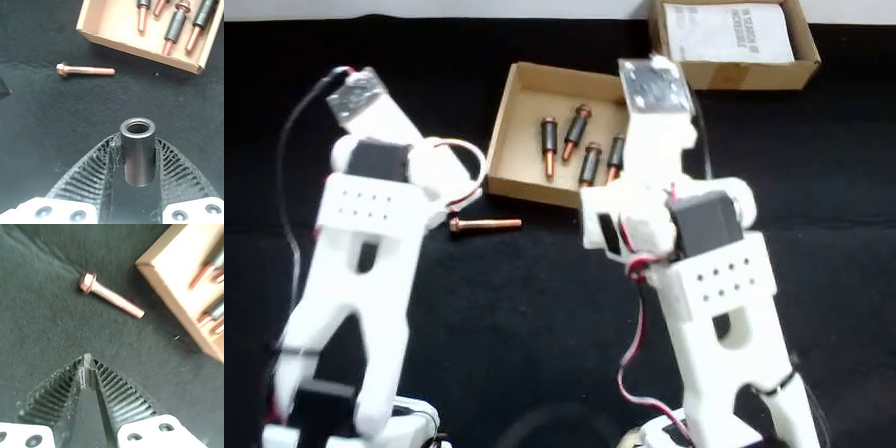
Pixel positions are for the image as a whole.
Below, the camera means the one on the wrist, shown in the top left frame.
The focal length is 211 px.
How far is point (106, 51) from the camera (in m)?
0.303
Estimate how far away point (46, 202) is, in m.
0.078
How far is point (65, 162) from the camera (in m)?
0.303
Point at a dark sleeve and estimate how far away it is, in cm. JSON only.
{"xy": [138, 159], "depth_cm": 11.8}
